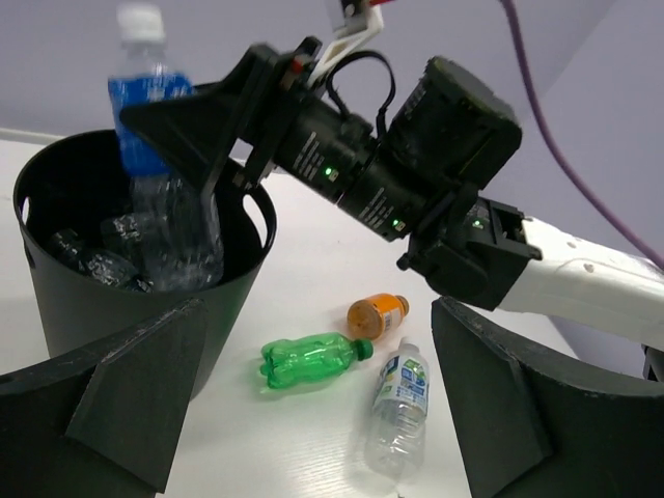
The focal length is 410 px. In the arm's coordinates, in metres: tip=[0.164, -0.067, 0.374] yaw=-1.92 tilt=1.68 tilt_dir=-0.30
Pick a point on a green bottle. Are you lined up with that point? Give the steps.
Green bottle: pixel (311, 360)
Spot straight below the gripper: below the picture
Offset right in the picture ≈ 0.106 m
Offset up in the picture ≈ 0.183 m
Picture right, in the arm's axes = (cos(yaw), sin(yaw)) = (cos(-1.92), sin(-1.92)) = (-0.342, -0.940)
Picture up, in the arm's axes = (-sin(yaw), cos(yaw)) = (0.940, -0.342)
Move = offset right × picture right + offset up × picture up = 0.106 × (-0.342, -0.940) + 0.183 × (0.940, -0.342) = (0.136, -0.162) m
New position = tip + move = (0.164, -0.067) + (0.136, -0.162) = (0.300, -0.229) m
Length of the move = √(0.136² + (-0.162)²) = 0.212 m
Lined up (within 0.02 m)? 0.212 ≥ 0.02, so no
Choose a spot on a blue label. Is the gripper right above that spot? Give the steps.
Blue label: pixel (141, 150)
Spot straight below the gripper: below the picture
Offset right in the picture ≈ -0.114 m
Offset up in the picture ≈ 0.172 m
Picture right, in the arm's axes = (cos(yaw), sin(yaw)) = (cos(-1.92), sin(-1.92)) = (-0.342, -0.940)
Picture up, in the arm's axes = (-sin(yaw), cos(yaw)) = (0.940, -0.342)
Move = offset right × picture right + offset up × picture up = -0.114 × (-0.342, -0.940) + 0.172 × (0.940, -0.342) = (0.201, 0.048) m
New position = tip + move = (0.164, -0.067) + (0.201, 0.048) = (0.365, -0.019) m
Length of the move = √(0.201² + 0.048²) = 0.207 m
Lined up (within 0.02 m)? 0.207 ≥ 0.02, so no
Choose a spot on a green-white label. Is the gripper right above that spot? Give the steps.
Green-white label: pixel (399, 395)
Spot straight below the gripper: below the picture
Offset right in the picture ≈ 0.223 m
Offset up in the picture ≈ 0.151 m
Picture right, in the arm's axes = (cos(yaw), sin(yaw)) = (cos(-1.92), sin(-1.92)) = (-0.342, -0.940)
Picture up, in the arm's axes = (-sin(yaw), cos(yaw)) = (0.940, -0.342)
Move = offset right × picture right + offset up × picture up = 0.223 × (-0.342, -0.940) + 0.151 × (0.940, -0.342) = (0.066, -0.261) m
New position = tip + move = (0.164, -0.067) + (0.066, -0.261) = (0.230, -0.328) m
Length of the move = √(0.066² + (-0.261)²) = 0.269 m
Lined up (within 0.02 m)? 0.269 ≥ 0.02, so no
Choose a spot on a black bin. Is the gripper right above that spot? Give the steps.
Black bin: pixel (93, 311)
Spot straight below the gripper: below the picture
Offset right in the picture ≈ -0.112 m
Offset up in the picture ≈ 0.082 m
Picture right, in the arm's axes = (cos(yaw), sin(yaw)) = (cos(-1.92), sin(-1.92)) = (-0.342, -0.940)
Picture up, in the arm's axes = (-sin(yaw), cos(yaw)) = (0.940, -0.342)
Move = offset right × picture right + offset up × picture up = -0.112 × (-0.342, -0.940) + 0.082 × (0.940, -0.342) = (0.115, 0.077) m
New position = tip + move = (0.164, -0.067) + (0.115, 0.077) = (0.279, 0.010) m
Length of the move = √(0.115² + 0.077²) = 0.138 m
Lined up (within 0.02 m)? 0.138 ≥ 0.02, so no
